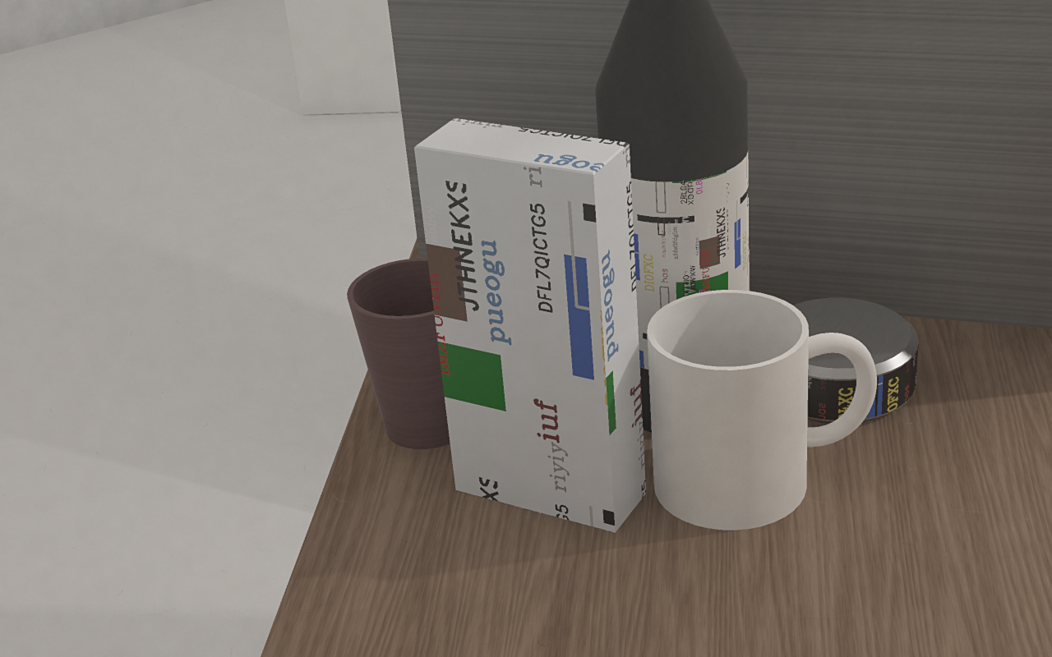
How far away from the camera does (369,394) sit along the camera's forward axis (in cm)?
91.3

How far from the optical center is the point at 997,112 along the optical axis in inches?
34.01

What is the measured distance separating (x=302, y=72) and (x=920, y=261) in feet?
8.133

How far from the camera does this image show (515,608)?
0.738 metres

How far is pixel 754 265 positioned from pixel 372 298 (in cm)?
24.4

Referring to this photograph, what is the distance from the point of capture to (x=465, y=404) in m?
0.789

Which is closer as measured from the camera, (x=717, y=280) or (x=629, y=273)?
(x=629, y=273)

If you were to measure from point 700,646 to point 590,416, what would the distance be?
0.120 meters

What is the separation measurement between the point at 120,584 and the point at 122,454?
0.985 feet

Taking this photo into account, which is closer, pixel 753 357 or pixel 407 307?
pixel 753 357

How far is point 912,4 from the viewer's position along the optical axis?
0.849m

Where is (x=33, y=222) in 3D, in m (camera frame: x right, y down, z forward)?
(-0.917, -0.198, 2.945)

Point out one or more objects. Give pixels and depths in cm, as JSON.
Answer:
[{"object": "mug", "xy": [740, 413], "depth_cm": 74.3}, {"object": "cup", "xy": [402, 351], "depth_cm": 82.0}]

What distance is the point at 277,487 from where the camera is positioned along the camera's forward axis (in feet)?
7.004

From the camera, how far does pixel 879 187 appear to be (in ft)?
2.976

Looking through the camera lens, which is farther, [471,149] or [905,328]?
[905,328]

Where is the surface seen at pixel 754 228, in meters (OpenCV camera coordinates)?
(0.136, -0.060, 0.945)

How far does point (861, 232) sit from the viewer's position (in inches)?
36.40
